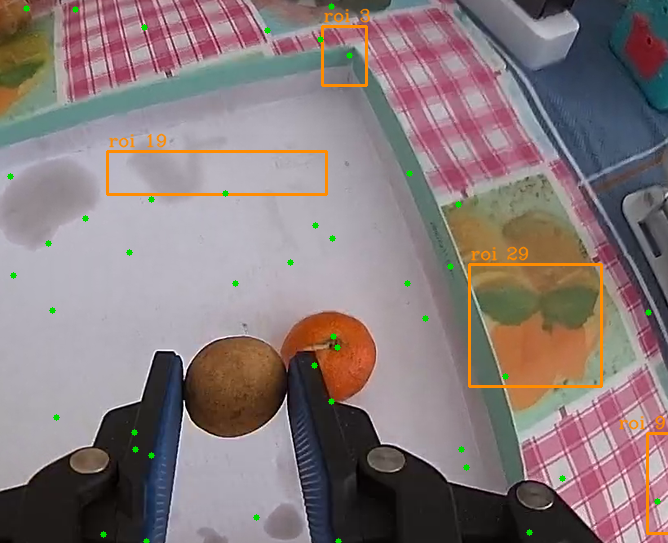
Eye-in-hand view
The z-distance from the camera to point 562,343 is 21.8 centimetres.
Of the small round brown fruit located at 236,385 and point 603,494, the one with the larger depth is point 603,494.
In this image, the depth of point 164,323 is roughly 20.1 centimetres.
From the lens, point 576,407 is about 20.7 centimetres away.
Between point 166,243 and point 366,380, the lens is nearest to point 366,380.
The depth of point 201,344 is 20.0 centimetres.
